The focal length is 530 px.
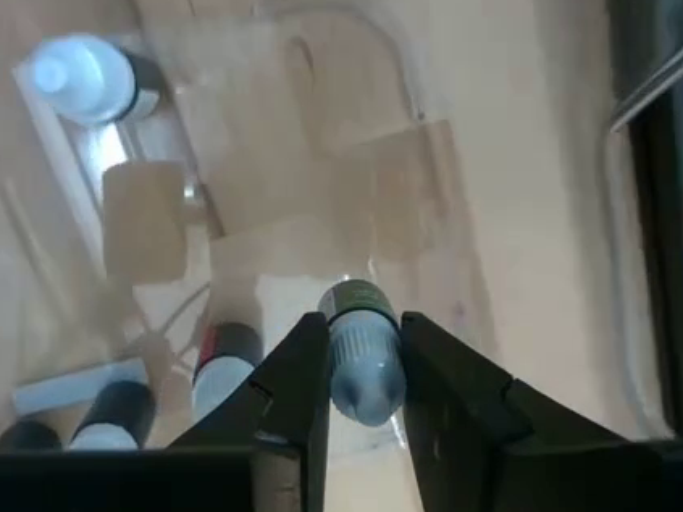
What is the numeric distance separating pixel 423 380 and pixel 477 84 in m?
0.10

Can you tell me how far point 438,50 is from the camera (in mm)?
150

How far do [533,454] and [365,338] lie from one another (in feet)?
0.15

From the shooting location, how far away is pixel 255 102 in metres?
0.15

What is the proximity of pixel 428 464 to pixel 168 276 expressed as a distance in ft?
0.34

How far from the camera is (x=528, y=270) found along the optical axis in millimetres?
173

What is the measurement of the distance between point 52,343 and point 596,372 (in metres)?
0.18

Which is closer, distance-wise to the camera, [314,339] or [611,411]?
[314,339]

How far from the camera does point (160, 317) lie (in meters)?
0.16

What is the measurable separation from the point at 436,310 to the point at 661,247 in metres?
0.08

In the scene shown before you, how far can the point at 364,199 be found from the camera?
0.16 metres

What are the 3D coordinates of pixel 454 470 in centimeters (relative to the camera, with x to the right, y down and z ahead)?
(1.5, 2.9, 7.3)

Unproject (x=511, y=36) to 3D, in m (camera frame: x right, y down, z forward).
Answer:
(0.049, -0.063, 0.152)

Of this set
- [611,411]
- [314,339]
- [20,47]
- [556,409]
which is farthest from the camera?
[611,411]

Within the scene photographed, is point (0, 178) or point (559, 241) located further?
point (559, 241)

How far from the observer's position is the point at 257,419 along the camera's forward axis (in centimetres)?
6.4

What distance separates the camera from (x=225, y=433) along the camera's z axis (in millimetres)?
61

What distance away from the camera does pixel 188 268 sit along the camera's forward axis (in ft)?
0.52

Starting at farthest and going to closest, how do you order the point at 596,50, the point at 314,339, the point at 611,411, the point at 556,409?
the point at 611,411 > the point at 596,50 > the point at 314,339 > the point at 556,409

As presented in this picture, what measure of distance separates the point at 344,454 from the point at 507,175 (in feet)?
0.35

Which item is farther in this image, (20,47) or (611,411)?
(611,411)

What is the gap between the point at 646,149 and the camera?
16.6 centimetres

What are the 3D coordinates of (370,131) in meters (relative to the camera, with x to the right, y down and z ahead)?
(0.008, -0.036, 0.154)
